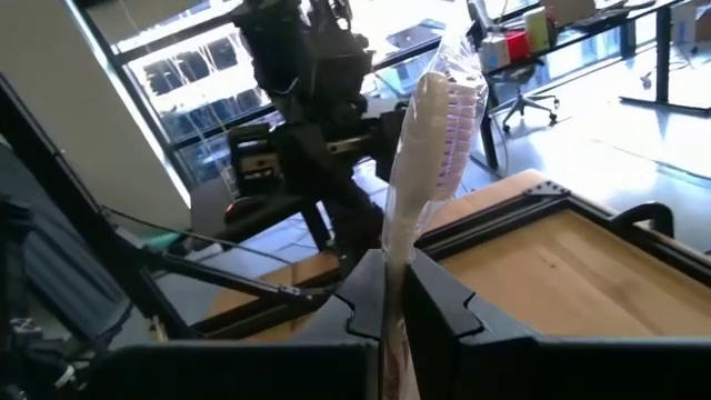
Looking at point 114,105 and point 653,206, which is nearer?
point 653,206

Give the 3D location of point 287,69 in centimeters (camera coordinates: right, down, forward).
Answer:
(-6.9, -11.9, 33.1)

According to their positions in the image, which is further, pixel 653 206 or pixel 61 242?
pixel 61 242

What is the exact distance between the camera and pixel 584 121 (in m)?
2.906

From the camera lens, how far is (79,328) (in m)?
2.322

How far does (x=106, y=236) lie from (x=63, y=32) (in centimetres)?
320.1

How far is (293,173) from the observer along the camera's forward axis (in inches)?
11.39

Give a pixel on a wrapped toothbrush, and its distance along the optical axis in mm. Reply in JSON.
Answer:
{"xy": [428, 145], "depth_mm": 88}

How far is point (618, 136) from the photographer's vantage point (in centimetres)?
252.7

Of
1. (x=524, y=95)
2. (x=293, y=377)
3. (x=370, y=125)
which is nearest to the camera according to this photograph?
(x=293, y=377)

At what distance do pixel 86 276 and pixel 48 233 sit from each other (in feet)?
1.238

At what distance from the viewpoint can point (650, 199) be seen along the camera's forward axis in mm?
1844

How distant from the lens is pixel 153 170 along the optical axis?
10.646 ft

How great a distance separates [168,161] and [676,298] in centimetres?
369.3

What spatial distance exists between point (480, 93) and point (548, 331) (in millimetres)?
451

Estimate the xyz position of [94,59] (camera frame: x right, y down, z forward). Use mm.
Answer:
(-2132, -1113, 2841)

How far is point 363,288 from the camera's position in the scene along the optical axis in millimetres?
77

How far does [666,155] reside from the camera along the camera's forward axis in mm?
2141
